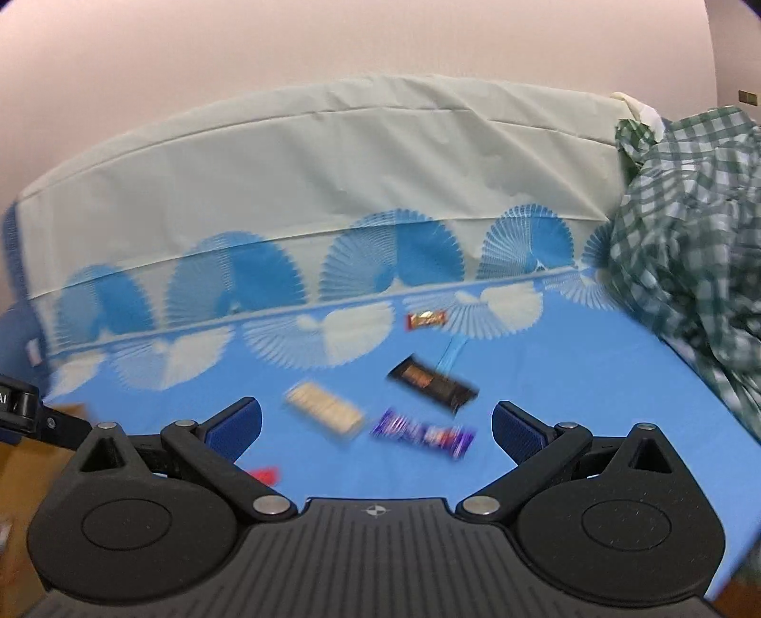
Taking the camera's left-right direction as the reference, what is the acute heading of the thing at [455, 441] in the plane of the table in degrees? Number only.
26
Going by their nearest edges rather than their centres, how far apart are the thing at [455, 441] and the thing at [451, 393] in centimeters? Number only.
4.5
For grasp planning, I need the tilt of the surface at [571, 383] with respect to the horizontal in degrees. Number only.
0
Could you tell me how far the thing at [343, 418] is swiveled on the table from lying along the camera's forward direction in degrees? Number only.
49
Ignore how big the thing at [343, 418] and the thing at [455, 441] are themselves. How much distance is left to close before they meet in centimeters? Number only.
1.5
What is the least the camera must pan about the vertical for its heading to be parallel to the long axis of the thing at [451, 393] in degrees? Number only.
44
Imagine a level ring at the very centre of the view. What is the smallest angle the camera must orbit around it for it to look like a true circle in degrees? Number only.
58
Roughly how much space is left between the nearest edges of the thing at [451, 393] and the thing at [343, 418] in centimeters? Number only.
8.7
